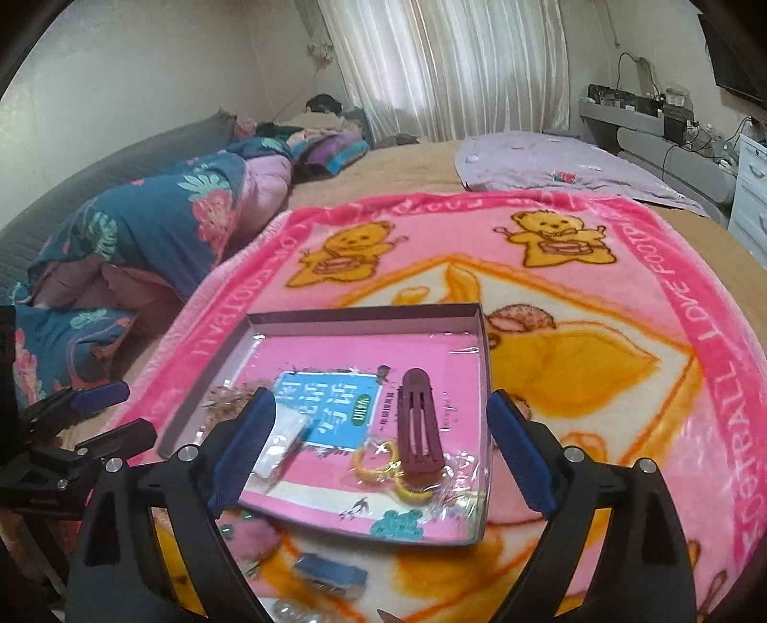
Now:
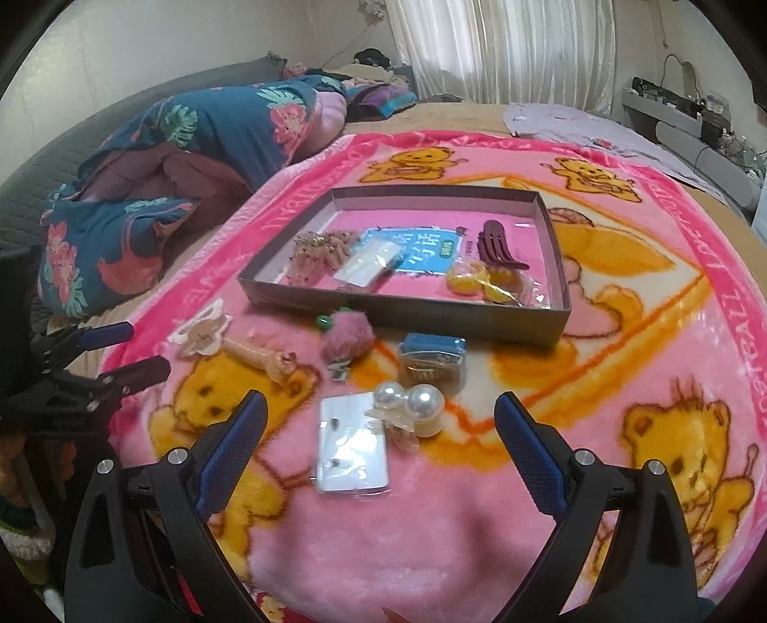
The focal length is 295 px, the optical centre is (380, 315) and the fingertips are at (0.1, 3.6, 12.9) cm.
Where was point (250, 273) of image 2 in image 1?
[174, 433]
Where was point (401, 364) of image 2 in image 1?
[298, 579]
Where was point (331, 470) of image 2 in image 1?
out of view
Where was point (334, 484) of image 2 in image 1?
out of view
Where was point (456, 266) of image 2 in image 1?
[366, 449]
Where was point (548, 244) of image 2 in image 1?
[484, 399]
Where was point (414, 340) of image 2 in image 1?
[310, 562]
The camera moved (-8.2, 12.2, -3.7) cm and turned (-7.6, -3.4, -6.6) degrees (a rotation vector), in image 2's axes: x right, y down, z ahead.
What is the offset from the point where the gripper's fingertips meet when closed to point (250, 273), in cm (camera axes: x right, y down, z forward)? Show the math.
Same point in image 1: (174, 433)
Lens distortion: too large to triangulate
Depth ≈ 29.4 cm
Right of the camera ≈ -14.0 cm
Down from the camera ≈ -4.4 cm
From the fingertips = (right, down, depth) - fingertips = (-14.0, -4.4, 29.4) - (0.1, 3.6, 12.9) = (-14.1, -8.0, 16.5) cm
Would the fingertips close on that exact spot? no
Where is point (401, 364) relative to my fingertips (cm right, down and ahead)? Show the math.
Same point in image 1: (298, 579)
Lens distortion: too large to triangulate
Depth ≈ 19.7 cm
Right of the camera ≈ 1.5 cm
Down from the camera ≈ 3.4 cm
From the fingertips = (right, down, depth) - fingertips = (1.5, 3.4, 19.7) - (0.1, 3.6, 12.9) = (1.4, -0.2, 6.8) cm
Would the fingertips close on that exact spot? no
